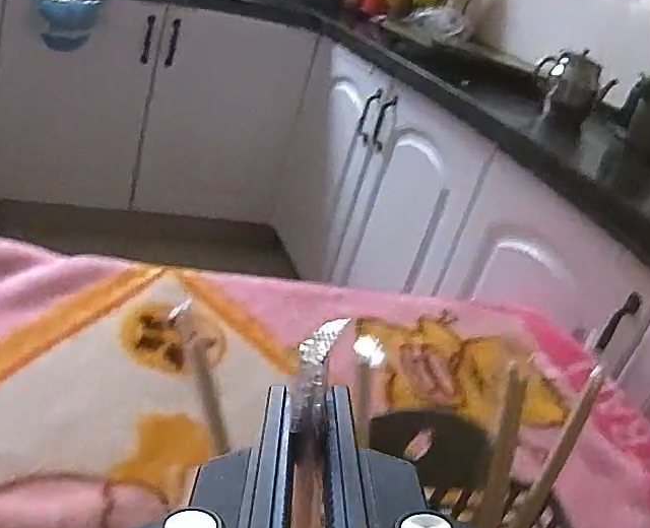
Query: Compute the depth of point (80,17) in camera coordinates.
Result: Roughly 1302 millimeters.
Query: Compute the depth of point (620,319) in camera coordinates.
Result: Roughly 691 millimeters.
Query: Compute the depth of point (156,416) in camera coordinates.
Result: Roughly 433 millimeters.
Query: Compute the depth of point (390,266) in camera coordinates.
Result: Roughly 1237 millimeters.
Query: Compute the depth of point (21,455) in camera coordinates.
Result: Roughly 360 millimeters.
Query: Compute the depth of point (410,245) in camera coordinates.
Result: Roughly 1171 millimeters.
